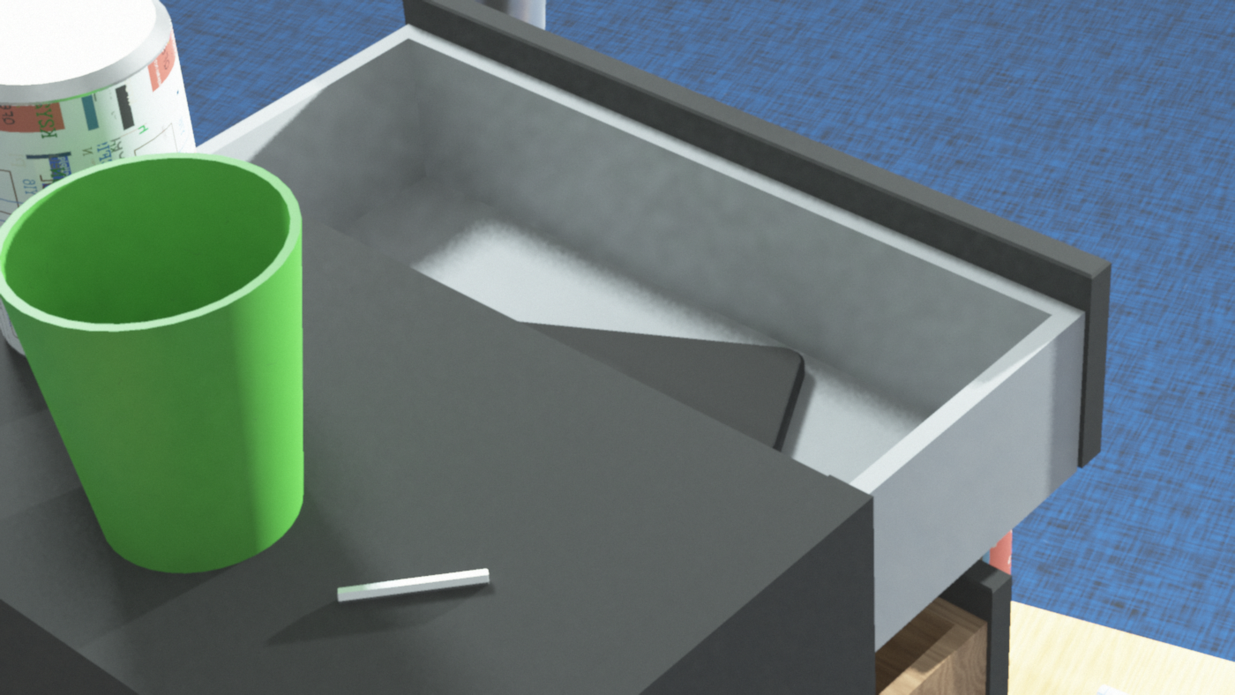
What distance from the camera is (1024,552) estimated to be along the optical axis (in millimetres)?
2566

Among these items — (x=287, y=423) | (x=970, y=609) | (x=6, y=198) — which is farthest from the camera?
(x=970, y=609)

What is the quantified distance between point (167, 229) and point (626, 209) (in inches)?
11.49

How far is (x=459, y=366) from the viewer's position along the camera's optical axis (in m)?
0.849

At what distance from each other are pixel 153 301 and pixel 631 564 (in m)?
0.166

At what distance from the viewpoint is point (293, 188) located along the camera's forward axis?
1067 millimetres

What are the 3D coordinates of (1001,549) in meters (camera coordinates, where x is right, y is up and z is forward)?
(0.184, -0.097, 1.264)

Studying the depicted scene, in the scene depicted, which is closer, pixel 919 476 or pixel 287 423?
pixel 287 423

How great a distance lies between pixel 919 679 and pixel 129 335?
33.9 cm

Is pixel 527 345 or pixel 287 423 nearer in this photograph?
pixel 287 423

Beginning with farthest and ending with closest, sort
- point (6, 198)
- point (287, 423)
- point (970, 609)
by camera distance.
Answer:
point (970, 609) > point (6, 198) > point (287, 423)

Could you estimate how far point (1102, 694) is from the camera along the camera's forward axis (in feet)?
4.279

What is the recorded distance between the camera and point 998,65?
3283mm

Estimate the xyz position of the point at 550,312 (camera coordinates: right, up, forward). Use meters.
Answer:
(-0.026, 0.014, 1.042)

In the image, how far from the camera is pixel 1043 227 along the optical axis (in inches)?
118.06

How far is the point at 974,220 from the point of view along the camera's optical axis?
3.042 feet

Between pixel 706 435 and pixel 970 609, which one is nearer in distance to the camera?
pixel 706 435

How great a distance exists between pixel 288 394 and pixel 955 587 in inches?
11.50

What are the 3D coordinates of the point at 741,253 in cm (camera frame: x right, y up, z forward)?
(4.7, 3.6, 100.7)

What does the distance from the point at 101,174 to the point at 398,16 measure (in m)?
2.739

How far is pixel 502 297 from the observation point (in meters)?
1.053

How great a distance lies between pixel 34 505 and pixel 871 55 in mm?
2599

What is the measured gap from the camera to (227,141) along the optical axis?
1.031 m
